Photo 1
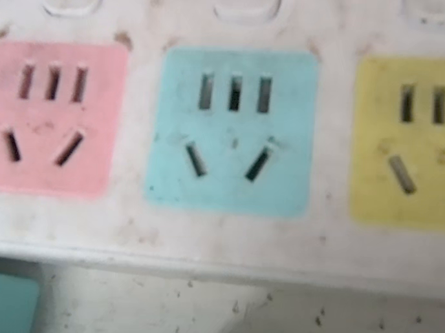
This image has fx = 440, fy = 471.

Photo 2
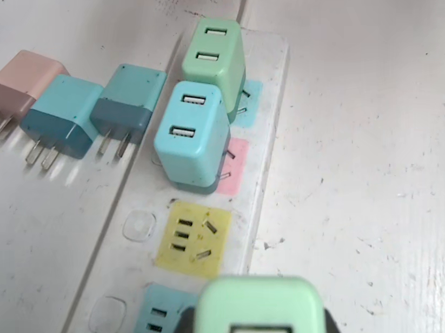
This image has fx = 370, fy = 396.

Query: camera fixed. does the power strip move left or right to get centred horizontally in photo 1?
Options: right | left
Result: left
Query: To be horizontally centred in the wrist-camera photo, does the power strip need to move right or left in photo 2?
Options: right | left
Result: right
